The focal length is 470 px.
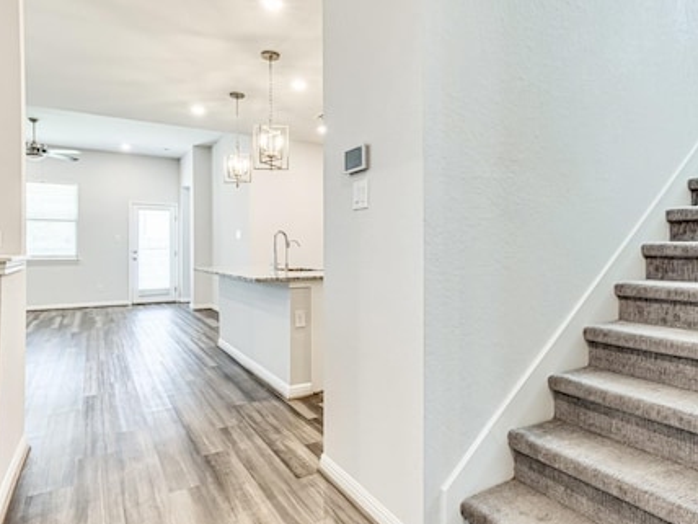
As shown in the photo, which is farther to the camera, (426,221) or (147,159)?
(147,159)

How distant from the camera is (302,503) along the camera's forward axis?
2.10 metres

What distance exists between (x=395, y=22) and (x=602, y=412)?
66.1 inches

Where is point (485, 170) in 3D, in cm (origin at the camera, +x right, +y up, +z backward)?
(52, 34, -173)

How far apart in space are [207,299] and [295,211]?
8.94 ft

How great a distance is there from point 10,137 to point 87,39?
1456mm

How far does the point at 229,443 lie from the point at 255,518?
2.73ft

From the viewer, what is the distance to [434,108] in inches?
63.7

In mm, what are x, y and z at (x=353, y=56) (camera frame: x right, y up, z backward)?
(25, 889, -2033)

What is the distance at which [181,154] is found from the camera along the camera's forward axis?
9.39 meters

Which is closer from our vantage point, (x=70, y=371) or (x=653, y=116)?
(x=653, y=116)

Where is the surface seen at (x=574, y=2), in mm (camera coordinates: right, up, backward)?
(981, 1121, -1950)

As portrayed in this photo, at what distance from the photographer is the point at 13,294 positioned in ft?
7.55

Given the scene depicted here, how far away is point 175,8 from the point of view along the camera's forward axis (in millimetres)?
3157

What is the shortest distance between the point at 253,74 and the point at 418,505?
3.76m

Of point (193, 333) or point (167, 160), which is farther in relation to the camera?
point (167, 160)

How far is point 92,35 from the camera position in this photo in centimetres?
356

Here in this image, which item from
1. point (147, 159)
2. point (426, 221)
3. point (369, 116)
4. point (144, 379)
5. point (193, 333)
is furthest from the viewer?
point (147, 159)

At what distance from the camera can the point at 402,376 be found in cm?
175

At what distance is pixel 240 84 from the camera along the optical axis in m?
4.49

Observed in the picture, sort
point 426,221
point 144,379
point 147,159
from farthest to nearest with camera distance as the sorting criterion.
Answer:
point 147,159
point 144,379
point 426,221

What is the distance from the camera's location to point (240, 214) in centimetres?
728

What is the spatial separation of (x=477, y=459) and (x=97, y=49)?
3.96 metres
